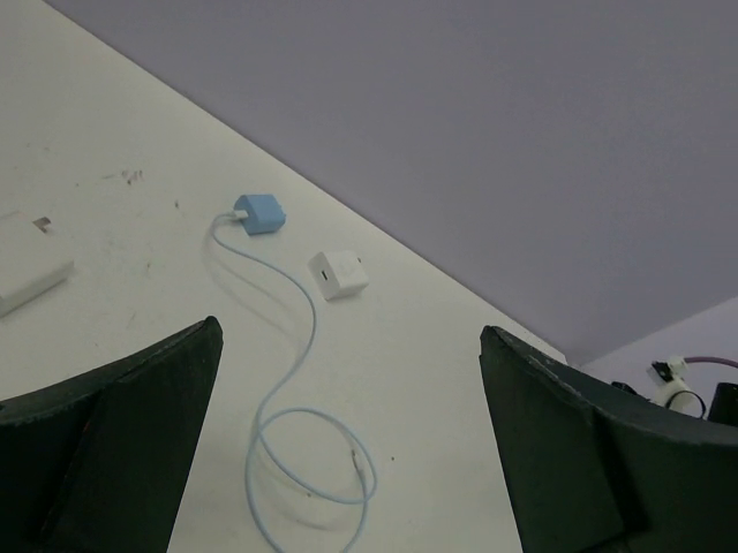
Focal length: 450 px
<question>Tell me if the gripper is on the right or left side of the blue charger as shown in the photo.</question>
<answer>right</answer>
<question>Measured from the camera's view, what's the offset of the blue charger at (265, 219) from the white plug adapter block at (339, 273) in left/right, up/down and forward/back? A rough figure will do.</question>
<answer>81 mm left, 60 mm up, 31 mm back</answer>
